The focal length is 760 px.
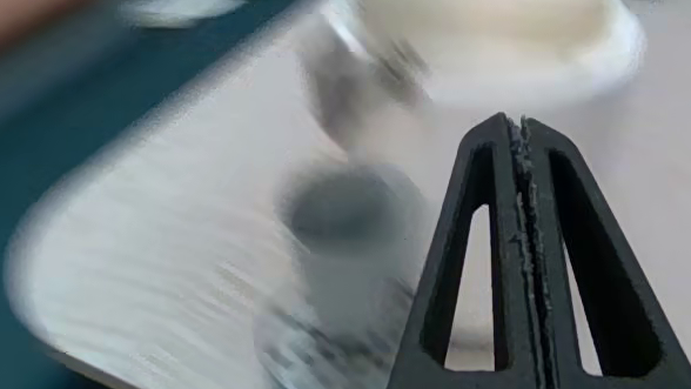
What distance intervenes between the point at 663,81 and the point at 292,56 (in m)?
0.44

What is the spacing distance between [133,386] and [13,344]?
0.47m

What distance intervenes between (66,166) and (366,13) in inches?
35.69

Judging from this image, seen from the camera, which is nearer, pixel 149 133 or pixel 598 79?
pixel 598 79

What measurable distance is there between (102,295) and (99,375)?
0.07 m

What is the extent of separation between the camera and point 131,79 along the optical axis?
1455mm

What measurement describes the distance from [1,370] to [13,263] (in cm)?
18.1

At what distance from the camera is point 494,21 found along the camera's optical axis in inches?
17.14

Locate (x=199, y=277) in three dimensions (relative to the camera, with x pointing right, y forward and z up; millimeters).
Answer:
(-123, 673, -70)

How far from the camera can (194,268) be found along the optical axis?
2.234 feet

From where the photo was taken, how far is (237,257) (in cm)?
68.8

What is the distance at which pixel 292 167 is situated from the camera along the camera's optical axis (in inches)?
30.66

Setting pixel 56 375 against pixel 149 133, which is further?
pixel 56 375

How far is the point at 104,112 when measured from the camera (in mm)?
1374

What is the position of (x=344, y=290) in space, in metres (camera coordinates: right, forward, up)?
(0.000, 0.504, -0.062)

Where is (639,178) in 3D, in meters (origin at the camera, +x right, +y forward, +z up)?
(0.291, 0.733, 0.017)

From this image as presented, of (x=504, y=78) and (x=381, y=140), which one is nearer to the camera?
(x=504, y=78)

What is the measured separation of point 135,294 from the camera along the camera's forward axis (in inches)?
26.13

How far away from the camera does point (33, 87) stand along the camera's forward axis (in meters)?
1.44

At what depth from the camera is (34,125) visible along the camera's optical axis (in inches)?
53.17

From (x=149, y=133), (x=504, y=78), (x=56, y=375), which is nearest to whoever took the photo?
(x=504, y=78)

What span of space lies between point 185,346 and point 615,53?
0.39 metres

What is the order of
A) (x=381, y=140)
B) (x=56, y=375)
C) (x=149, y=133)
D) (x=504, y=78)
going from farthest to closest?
(x=56, y=375) → (x=149, y=133) → (x=381, y=140) → (x=504, y=78)
